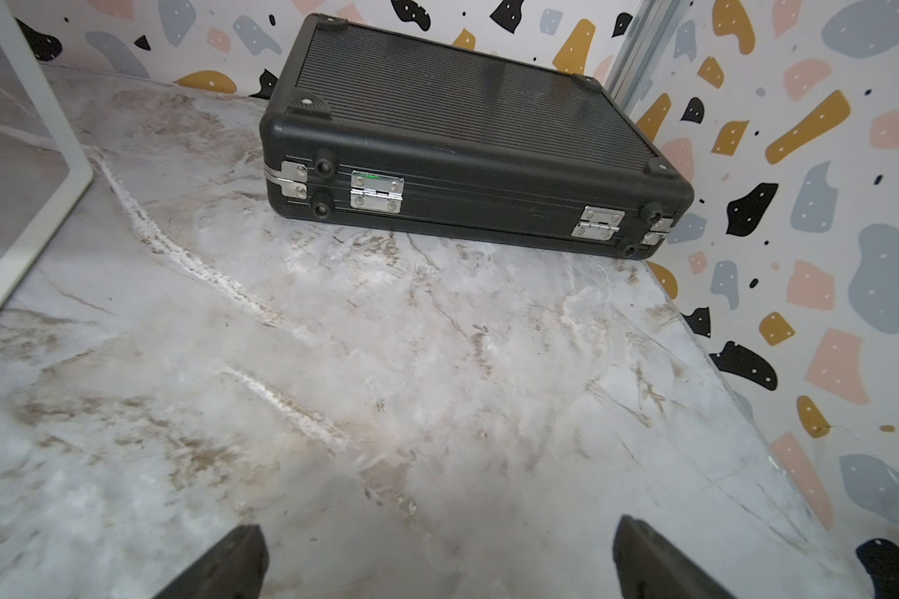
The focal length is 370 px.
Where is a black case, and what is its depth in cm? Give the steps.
Location: (463, 109)
Edge pixels: (266, 107), (689, 206)
Span in the image = sqrt((689 - 266)^2 + (206 - 107)^2) = 434 px
True span: about 28.7 cm
Distance from the camera = focal length * true span / span in the image = 370 * 28.7 / 434 = 24.5 cm
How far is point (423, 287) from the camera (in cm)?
23.7
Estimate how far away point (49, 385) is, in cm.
15.5
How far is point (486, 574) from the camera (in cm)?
14.7
